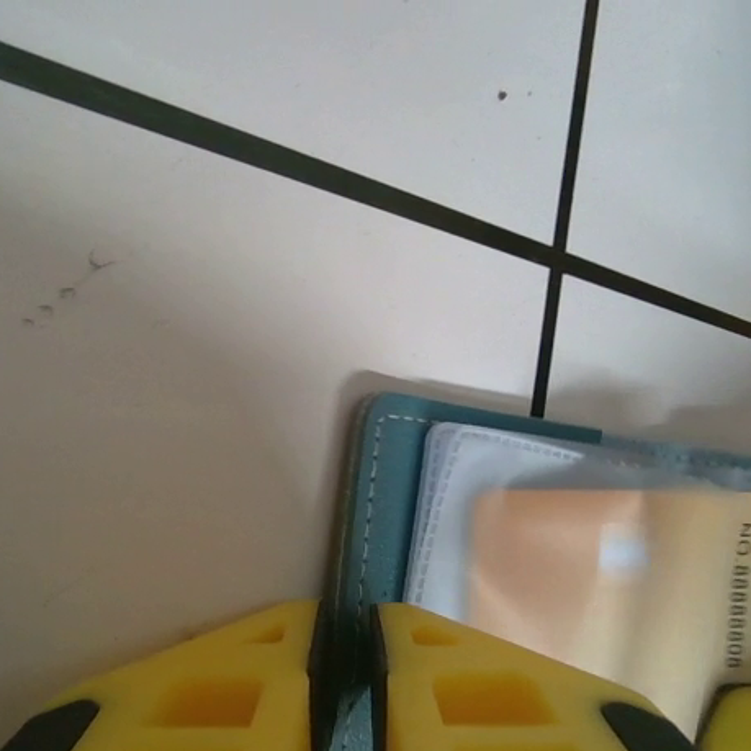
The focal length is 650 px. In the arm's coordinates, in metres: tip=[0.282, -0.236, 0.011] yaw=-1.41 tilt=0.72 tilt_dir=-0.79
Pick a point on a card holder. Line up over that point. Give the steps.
Card holder: at (368, 491)
Going straight down, the gripper lands at: (350, 632)
Error right in the image ≈ 0.004 m
Error up in the image ≈ 0.020 m
Image right, in the arm's axes = (cos(yaw), sin(yaw)) = (cos(-1.41), sin(-1.41)) = (0.160, -0.987)
Image up, in the arm's axes = (-sin(yaw), cos(yaw)) = (0.987, 0.160)
Move = error right × image right + error up × image up = 0.004 × (0.160, -0.987) + 0.020 × (0.987, 0.160) = (0.020, -0.001) m
New position = tip + move = (0.282, -0.236) + (0.020, -0.001) = (0.302, -0.237) m
Distance to move = √(0.020² + (-0.001)²) = 0.02002 m
Lined up to begin with (within 0.02 m)? 0.02002 ≥ 0.02, so no
